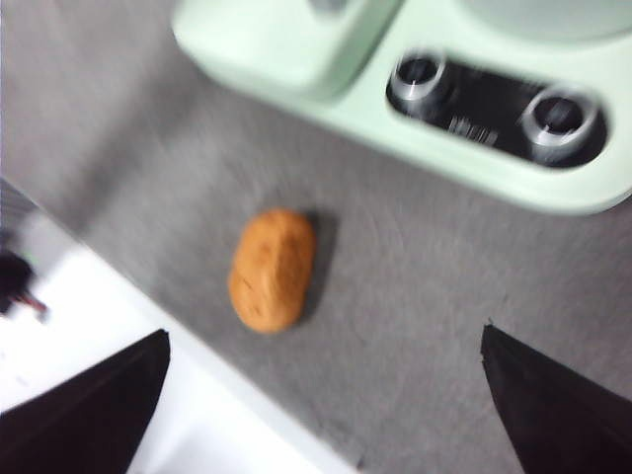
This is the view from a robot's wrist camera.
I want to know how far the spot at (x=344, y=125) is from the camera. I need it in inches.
It's 12.6 inches away.

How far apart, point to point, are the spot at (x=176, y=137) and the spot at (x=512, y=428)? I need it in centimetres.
Looks like 42.0 centimetres.

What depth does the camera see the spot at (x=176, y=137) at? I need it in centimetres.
The camera is 44.9 centimetres from the spot at (x=176, y=137).

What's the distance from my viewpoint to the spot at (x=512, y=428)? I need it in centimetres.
Close to 10.5 centimetres.

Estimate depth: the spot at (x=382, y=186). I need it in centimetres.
Its depth is about 34.7 centimetres.

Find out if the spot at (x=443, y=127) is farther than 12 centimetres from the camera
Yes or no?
yes

